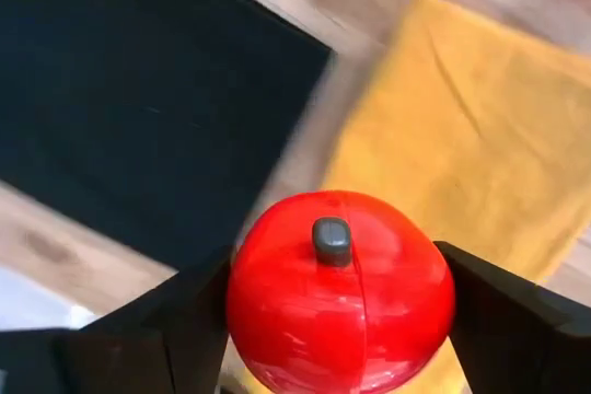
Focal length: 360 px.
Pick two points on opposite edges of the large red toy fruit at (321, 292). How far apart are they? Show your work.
Physical size ≈ 5.3 cm
Edges: (228, 292), (454, 292)
Size in the image = 454 - 228 = 226 px
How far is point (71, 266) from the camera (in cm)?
22.1
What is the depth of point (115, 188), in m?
0.181
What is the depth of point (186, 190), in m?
0.175
